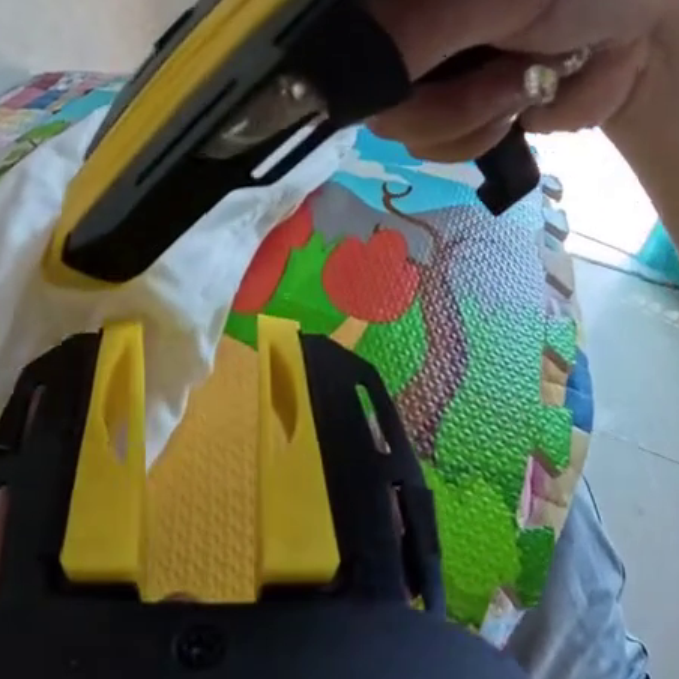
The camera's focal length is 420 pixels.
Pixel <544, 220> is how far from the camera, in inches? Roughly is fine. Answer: 23 in
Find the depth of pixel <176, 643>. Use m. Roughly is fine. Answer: 0.05 m
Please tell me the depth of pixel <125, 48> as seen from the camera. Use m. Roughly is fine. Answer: 1.38 m
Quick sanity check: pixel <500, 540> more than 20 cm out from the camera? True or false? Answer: true
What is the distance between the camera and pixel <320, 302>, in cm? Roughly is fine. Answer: 42 cm
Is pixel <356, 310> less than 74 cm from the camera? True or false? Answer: true
